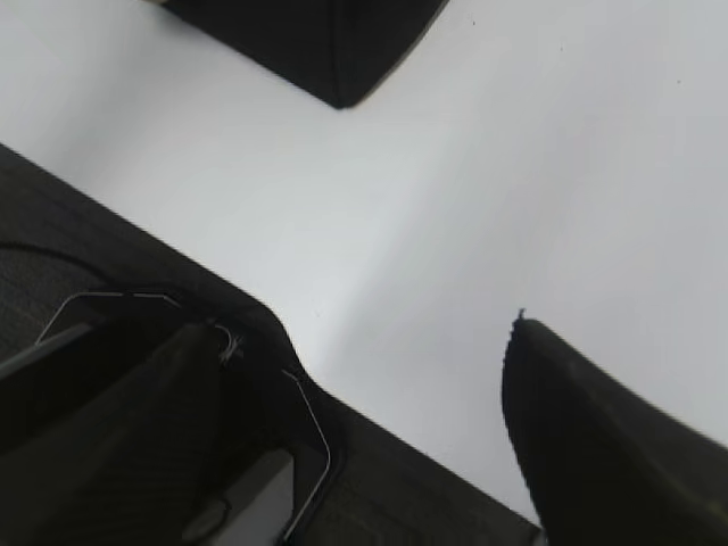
In which lateral direction, left or right, does the bag located at (324, 47) sit relative to the gripper?

Left.

How much more must the gripper move forward for its fingers to be level with the bag located at (324, 47)? A rough figure will do. Spell it out.

Eight inches.

